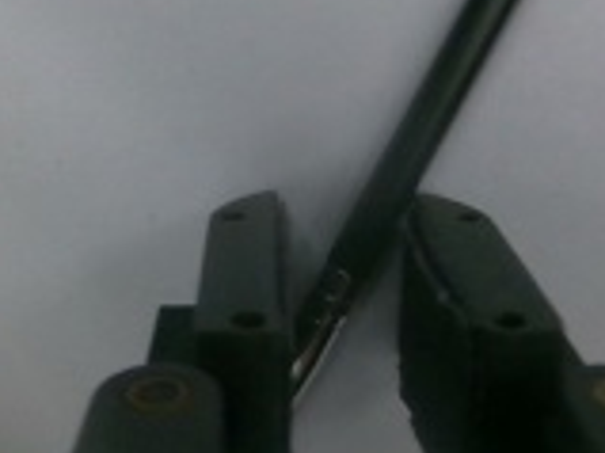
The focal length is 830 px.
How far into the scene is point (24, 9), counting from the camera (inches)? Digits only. 3.9
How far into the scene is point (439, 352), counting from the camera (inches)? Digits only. 3.0
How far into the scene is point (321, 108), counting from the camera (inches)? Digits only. 4.1
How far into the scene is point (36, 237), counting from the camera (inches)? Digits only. 4.2
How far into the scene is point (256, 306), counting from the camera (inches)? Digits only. 2.9
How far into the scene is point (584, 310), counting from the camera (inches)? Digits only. 4.4
